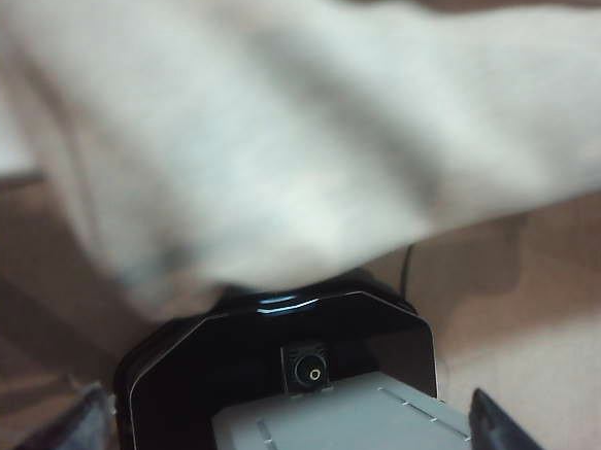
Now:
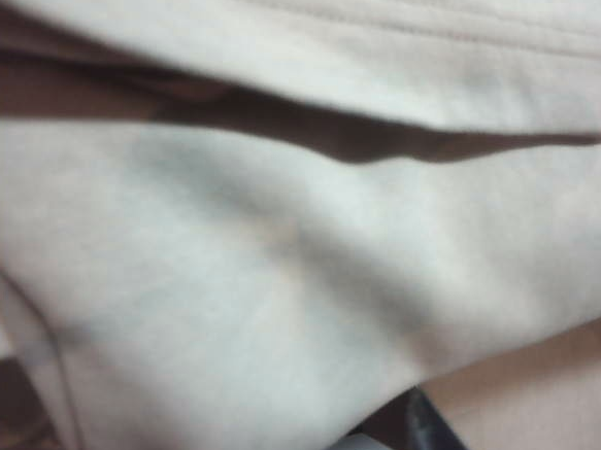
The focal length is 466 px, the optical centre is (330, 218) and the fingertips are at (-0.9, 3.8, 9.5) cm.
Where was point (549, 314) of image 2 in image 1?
[552, 178]
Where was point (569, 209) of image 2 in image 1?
[569, 72]
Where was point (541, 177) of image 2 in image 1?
[541, 39]
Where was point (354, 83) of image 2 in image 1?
out of view
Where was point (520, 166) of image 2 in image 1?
[520, 25]
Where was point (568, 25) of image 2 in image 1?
out of view
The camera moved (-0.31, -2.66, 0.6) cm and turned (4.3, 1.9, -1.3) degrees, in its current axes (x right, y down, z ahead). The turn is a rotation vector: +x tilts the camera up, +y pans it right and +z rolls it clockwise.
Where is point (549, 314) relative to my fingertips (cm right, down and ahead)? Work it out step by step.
Match in image 1: (552, 178)
Lens distortion: small
Without the rotation = (552, 178) rotated by (-4.3, -1.9, 1.3) degrees = (533, 218)
Parallax in y = 218 - 314 = -96 px
Pixels from centre = 218 - 218 = 0 px
Depth = (focal length × move down - pixels from centre × move ahead) / parallax = (466 × (-2.66) - 0 × 0.6) / (-96) = (-1239.56 - 0) / (-96) = -1239.56 / (-96) = 12.9 cm
Right of the camera = (x - centre x) × depth / focal length = (549 - 330) × 12.9 / 466 = 6.1 cm
Down from the camera = (y - centre y) × depth / focal length = (314 - 218) × 12.9 / 466 = 2.7 cm
From the fingertips = (right, down, depth) - fingertips = (6.1, 2.7, 12.9) - (-0.9, 3.8, 9.5) = (7.0, -1.1, 3.4) cm
Between the fingers? no
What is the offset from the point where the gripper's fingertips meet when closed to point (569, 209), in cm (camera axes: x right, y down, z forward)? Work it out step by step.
Match in image 1: (569, 72)
Lens distortion: small
Without the rotation = (569, 72) rotated by (-4.3, -1.9, 1.3) degrees = (548, 117)
Parallax in y = 117 - 209 = -92 px
Pixels from centre = 117 - 218 = -101 px
Depth = (focal length × move down - pixels from centre × move ahead) / parallax = (466 × (-2.66) - (-101) × 0.6) / (-92) = (-1239.56 - (-60.6)) / (-92) = -1178.96 / (-92) = 12.8 cm
Right of the camera = (x - centre x) × depth / focal length = (569 - 330) × 12.8 / 466 = 6.6 cm
Down from the camera = (y - centre y) × depth / focal length = (209 - 218) × 12.8 / 466 = -0.2 cm
From the fingertips = (right, down, depth) - fingertips = (6.6, -0.2, 12.8) - (-0.9, 3.8, 9.5) = (7.5, -4.0, 3.3) cm
Between the fingers? no
